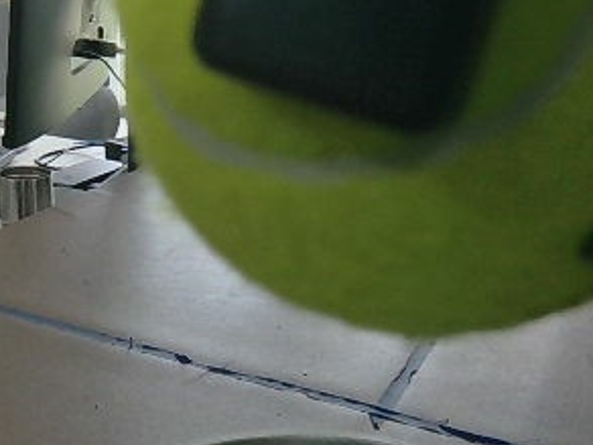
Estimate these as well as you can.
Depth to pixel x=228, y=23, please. approximately 12.0 centimetres
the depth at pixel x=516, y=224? approximately 12.7 centimetres
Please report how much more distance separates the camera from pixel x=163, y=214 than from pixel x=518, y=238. approximately 78.3 centimetres
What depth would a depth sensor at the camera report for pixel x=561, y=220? approximately 12.6 centimetres
